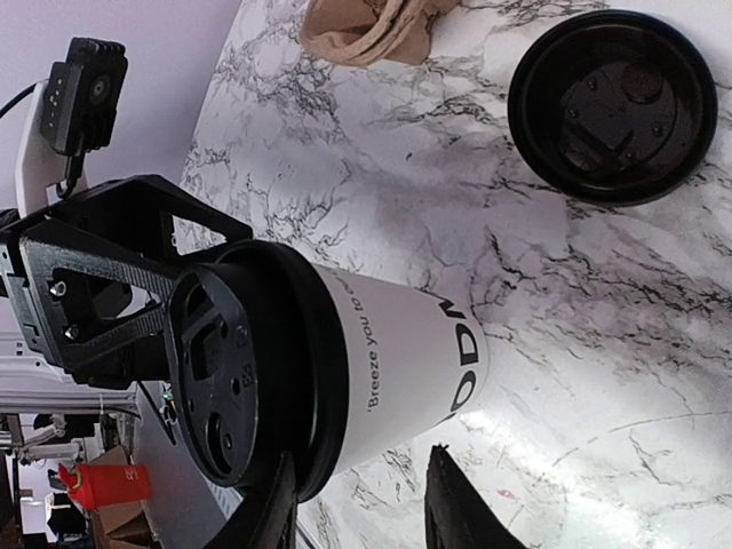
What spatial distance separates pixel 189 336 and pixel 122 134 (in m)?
0.54

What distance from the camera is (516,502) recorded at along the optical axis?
15.3 centimetres

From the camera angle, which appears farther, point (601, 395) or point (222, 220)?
point (222, 220)

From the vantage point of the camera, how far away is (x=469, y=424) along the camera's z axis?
0.586 feet

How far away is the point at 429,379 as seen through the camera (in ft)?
0.43

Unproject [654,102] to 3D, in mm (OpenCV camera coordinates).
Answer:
(125, -71, 122)

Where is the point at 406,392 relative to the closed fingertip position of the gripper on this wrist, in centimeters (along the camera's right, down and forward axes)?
(1.5, -1.3, 2.7)

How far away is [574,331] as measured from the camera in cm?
14.7

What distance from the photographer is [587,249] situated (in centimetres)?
14.6

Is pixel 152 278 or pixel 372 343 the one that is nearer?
pixel 372 343

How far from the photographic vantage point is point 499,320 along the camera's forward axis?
0.572 ft

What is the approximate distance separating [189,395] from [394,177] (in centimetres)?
16.7

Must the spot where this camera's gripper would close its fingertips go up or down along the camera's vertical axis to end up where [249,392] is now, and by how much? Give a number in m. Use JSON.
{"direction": "up", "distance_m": 0.021}

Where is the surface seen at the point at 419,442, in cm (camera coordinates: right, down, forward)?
(3.4, 9.2, 19.9)

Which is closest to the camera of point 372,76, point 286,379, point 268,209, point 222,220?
point 286,379

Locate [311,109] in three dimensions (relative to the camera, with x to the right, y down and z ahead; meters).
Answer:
(-0.037, -0.134, 0.308)

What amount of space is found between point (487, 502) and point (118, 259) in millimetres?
198

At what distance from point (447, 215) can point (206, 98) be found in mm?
480

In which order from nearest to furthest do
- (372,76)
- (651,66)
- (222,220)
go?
1. (651,66)
2. (222,220)
3. (372,76)

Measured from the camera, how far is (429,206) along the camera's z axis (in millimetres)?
211

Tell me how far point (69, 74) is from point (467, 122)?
19.6cm

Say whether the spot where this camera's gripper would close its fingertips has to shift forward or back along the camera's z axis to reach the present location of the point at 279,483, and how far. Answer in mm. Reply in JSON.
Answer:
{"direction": "back", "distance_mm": 17}

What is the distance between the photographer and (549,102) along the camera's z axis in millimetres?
152

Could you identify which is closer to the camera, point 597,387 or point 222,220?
point 597,387

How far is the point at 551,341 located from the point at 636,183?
0.246ft

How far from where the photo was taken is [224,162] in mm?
429

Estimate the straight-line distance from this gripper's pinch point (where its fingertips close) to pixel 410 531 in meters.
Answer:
0.14
